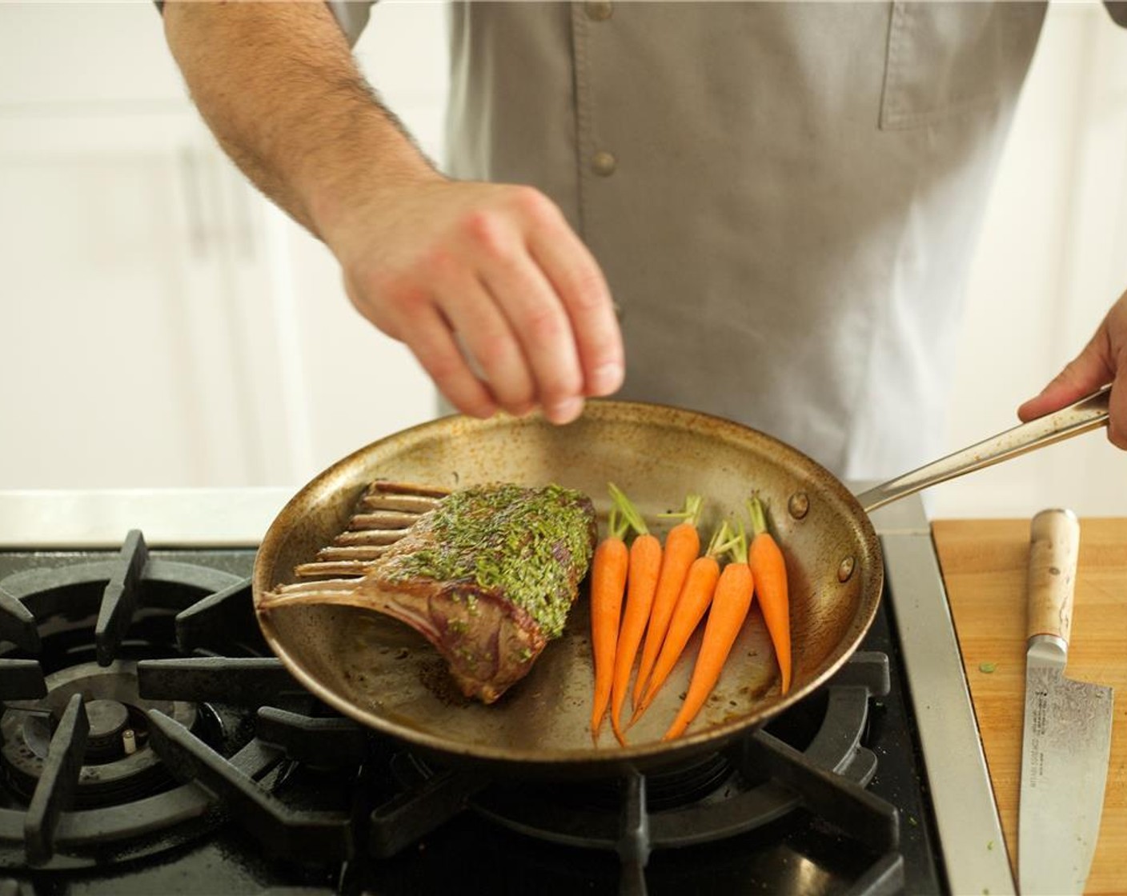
In reality, the wooden knife handle at (1052,571) is 0.023 m wide.
